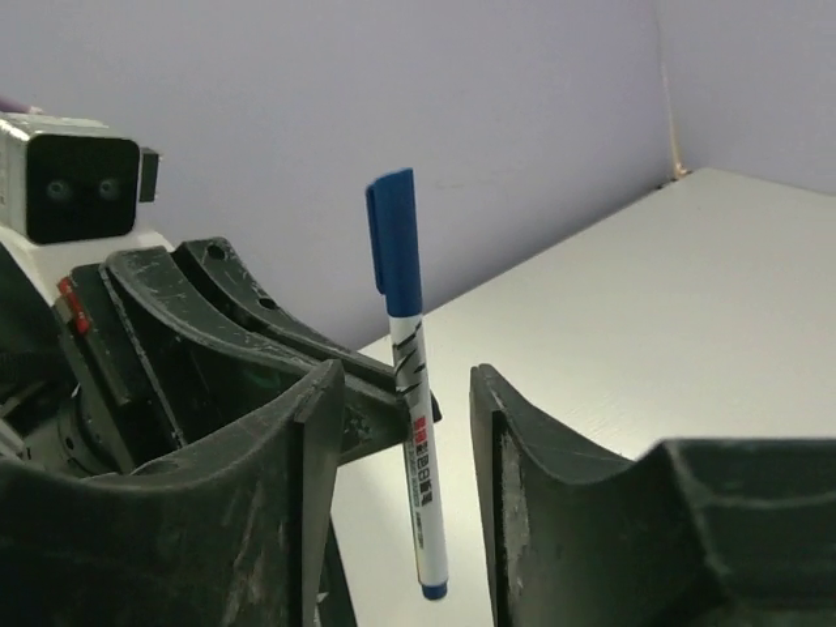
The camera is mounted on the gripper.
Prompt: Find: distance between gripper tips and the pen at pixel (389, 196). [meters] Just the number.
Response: 0.050

